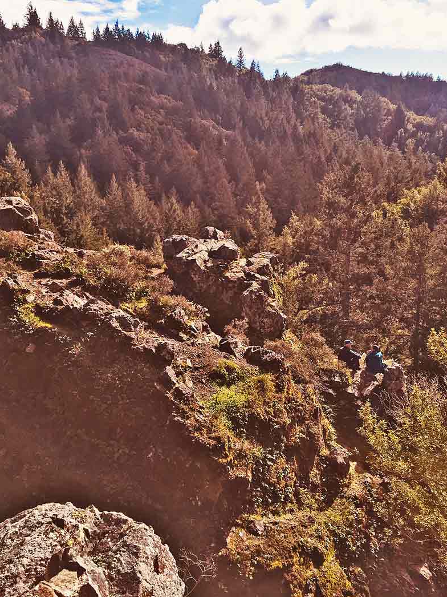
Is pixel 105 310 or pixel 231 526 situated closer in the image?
pixel 231 526

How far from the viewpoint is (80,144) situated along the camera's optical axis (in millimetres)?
68133

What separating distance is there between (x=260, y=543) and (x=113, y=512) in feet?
12.5

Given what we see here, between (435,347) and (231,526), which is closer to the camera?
(231,526)

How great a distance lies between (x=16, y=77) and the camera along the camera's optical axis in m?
77.2

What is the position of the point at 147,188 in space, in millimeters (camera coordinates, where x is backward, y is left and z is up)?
(-59660, 12419, 17870)

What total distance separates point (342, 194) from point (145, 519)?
26.8 metres

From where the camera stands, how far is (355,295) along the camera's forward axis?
29725 mm

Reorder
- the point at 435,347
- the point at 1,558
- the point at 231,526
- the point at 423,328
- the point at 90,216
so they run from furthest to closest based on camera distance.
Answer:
1. the point at 90,216
2. the point at 423,328
3. the point at 435,347
4. the point at 231,526
5. the point at 1,558

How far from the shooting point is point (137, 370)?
11.4 metres

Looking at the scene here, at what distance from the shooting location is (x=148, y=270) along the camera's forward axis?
59.9ft

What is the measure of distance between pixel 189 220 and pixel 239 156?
34570 mm

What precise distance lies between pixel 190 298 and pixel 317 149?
67550 millimetres

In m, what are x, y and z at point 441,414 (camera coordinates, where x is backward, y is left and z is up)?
(-10.91, -6.27, -3.32)

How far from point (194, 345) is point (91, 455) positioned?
16.6 feet

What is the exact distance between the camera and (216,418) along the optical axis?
11023mm

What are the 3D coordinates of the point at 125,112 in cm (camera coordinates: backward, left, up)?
(-7439, 2006, 3791)

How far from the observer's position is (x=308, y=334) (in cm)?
2149

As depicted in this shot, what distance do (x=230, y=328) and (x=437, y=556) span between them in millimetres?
9936

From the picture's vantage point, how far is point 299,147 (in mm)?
74775

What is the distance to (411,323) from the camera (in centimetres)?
2847

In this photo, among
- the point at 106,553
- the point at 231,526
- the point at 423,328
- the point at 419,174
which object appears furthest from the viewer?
the point at 419,174

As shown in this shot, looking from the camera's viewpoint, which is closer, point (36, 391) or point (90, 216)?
point (36, 391)
